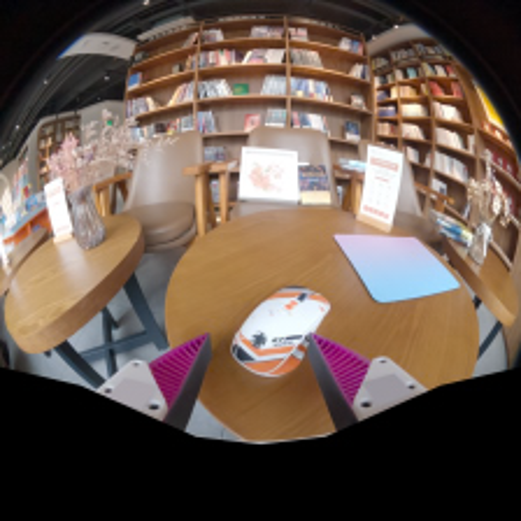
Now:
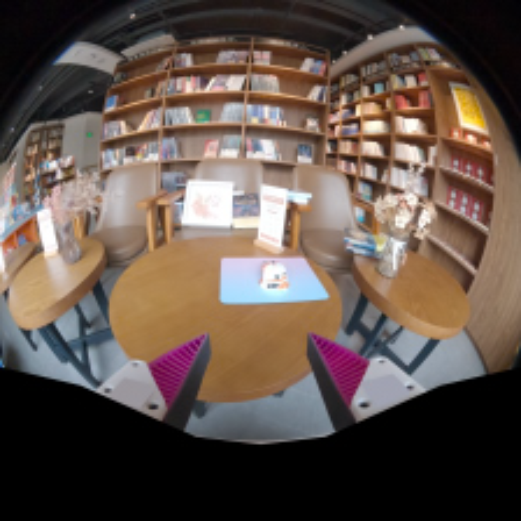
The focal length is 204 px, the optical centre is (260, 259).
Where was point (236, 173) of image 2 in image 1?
[297, 142]
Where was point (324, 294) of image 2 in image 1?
[455, 282]
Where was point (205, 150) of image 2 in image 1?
[246, 124]
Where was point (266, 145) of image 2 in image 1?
[314, 119]
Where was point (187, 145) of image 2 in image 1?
[224, 120]
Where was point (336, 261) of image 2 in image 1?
hidden
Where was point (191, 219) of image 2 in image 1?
[250, 192]
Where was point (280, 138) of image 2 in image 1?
[326, 114]
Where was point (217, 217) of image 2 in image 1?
[281, 190]
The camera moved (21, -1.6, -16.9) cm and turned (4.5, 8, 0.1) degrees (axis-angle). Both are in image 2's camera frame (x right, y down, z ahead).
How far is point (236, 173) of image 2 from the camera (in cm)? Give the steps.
In image 1: (297, 142)
Lens distortion: too large to triangulate
Depth ≈ 118.2 cm
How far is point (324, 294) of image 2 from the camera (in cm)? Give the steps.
In image 1: (455, 282)
Lens distortion: too large to triangulate
Depth ≈ 48.7 cm
